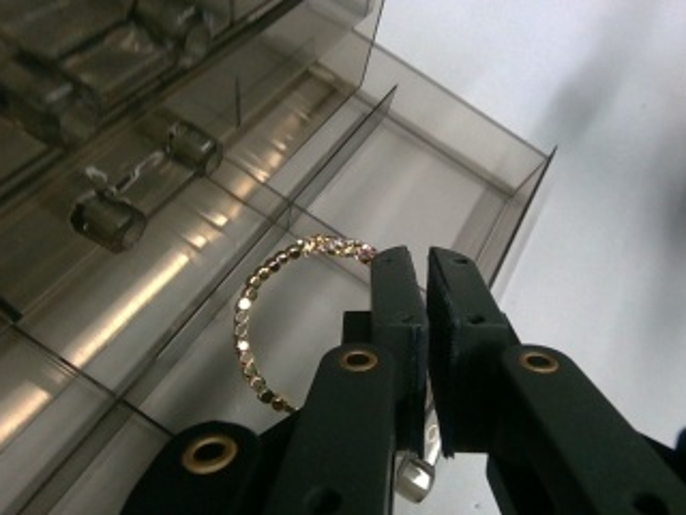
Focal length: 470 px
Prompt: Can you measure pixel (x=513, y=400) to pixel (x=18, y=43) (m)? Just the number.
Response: 0.084

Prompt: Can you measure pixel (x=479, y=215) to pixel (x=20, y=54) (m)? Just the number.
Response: 0.156

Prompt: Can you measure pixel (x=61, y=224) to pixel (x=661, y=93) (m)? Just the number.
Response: 0.296

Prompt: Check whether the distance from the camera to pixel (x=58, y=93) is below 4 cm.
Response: Nope

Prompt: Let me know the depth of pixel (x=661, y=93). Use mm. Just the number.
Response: 251

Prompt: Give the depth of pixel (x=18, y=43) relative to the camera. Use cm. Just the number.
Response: 6.7

